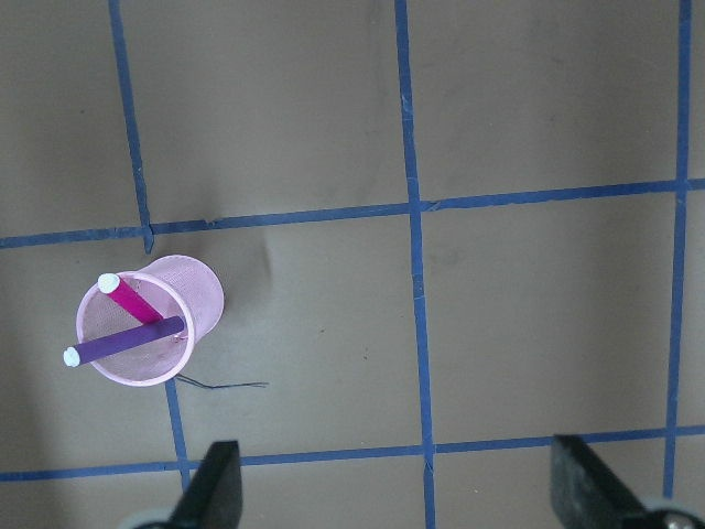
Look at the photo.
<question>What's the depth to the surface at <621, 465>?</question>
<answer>approximately 0.503m</answer>
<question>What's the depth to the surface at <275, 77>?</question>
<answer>approximately 0.438m</answer>
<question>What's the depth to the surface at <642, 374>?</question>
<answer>approximately 0.485m</answer>
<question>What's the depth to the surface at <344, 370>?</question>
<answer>approximately 0.489m</answer>
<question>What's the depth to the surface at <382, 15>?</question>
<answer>approximately 0.428m</answer>
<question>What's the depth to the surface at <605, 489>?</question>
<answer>approximately 0.115m</answer>
